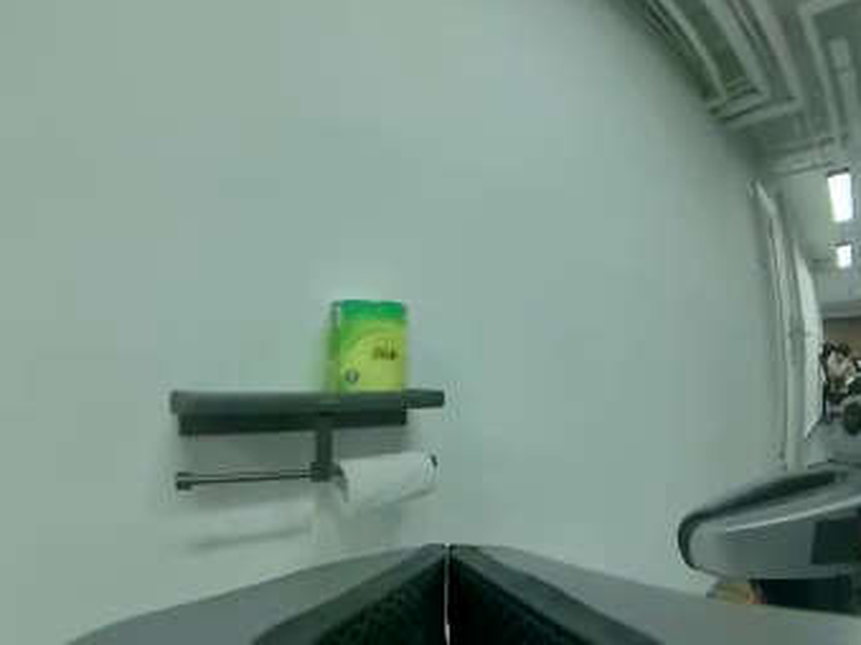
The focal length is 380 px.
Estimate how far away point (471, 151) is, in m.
0.613
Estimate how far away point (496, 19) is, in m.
0.685
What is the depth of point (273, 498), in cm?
41.4
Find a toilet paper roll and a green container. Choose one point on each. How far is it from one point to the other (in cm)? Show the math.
Toilet paper roll: at (377, 481), depth: about 38.7 cm
Green container: at (367, 331), depth: about 40.3 cm
Difference in the image plane: about 15.8 cm
Depth difference = 40.3 - 38.7 = 1.6 cm
Straight-line distance = sqrt(difference in the image plane^2 + depth difference^2) = sqrt(15.8^2 + 1.6^2) = 15.9 cm
